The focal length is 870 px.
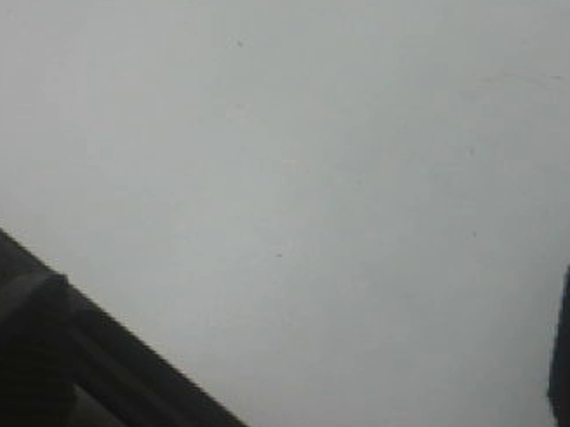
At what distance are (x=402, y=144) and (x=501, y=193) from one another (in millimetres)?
41

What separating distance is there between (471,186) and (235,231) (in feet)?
0.30

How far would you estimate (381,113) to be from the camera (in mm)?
334

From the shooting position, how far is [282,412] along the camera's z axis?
333 millimetres

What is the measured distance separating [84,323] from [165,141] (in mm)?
77

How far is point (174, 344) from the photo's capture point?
1.132ft

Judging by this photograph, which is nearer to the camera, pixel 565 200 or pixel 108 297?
pixel 565 200

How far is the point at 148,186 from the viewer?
1.161ft

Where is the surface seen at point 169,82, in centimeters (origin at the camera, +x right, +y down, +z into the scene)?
(-4.8, -5.4, 35.6)

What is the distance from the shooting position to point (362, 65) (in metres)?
0.34

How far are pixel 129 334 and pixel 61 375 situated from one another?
0.761ft

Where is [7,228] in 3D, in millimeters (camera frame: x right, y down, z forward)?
(-114, 6, 366)

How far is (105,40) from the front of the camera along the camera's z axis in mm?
365

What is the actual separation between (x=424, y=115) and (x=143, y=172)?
11.6 cm

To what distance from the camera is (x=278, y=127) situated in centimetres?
34.3

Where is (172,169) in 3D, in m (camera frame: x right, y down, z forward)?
(-0.045, -0.018, 0.352)

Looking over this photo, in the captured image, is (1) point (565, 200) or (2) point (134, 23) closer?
(1) point (565, 200)

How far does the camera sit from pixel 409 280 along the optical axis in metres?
0.33

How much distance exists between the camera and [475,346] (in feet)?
1.04

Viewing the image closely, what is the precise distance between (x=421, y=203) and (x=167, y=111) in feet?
0.36

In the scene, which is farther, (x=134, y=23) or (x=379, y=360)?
(x=134, y=23)
